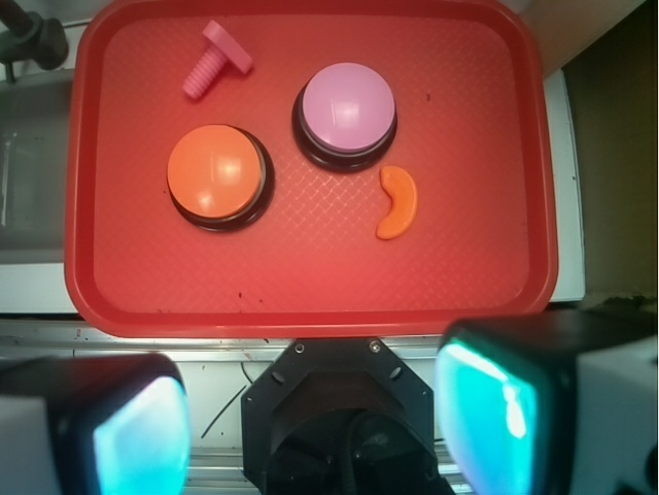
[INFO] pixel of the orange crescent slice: <396, 202>
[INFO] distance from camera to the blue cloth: not found
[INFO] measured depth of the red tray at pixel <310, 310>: 0.284 m
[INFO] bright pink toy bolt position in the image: <214, 61>
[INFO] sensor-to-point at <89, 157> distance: 0.279 m
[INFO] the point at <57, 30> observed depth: 0.281 m
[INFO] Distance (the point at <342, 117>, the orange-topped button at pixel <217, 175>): 0.103 m
